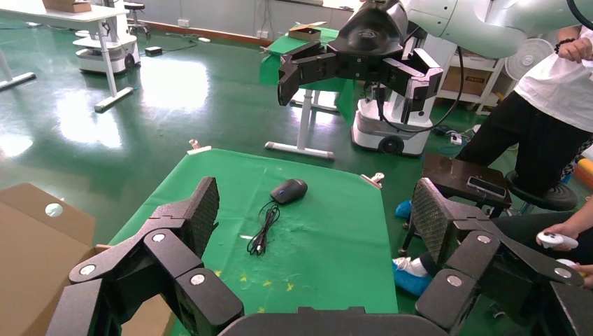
Range to the black mouse near x=289, y=190?

0.764 meters

The black mouse near x=289, y=190 less wide than 0.024 meters? Return a boolean.

false

The black mouse near x=289, y=190 length?

0.096 meters

